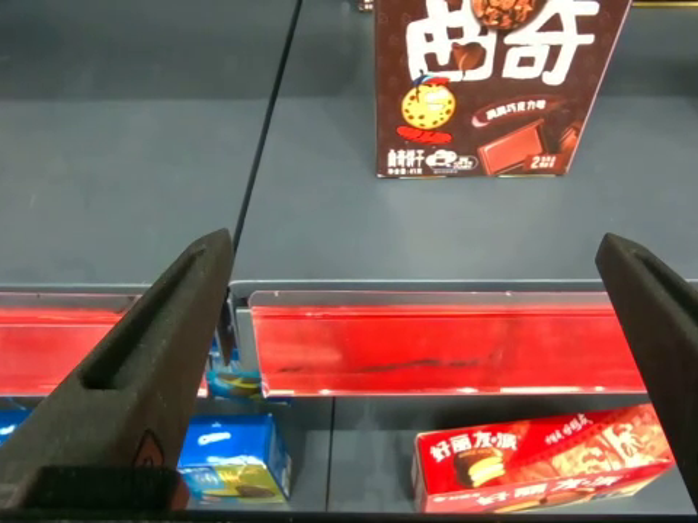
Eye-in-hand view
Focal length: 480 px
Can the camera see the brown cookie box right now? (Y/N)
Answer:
Y
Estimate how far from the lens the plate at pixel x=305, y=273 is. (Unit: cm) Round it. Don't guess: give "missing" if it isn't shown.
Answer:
missing
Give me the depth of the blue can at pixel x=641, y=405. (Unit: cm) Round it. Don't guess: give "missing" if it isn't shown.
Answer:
missing
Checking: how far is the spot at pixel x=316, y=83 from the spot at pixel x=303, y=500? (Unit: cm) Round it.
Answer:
About 45 centimeters, straight-line.
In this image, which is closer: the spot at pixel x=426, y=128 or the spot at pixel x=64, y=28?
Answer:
The spot at pixel x=426, y=128, it seems.
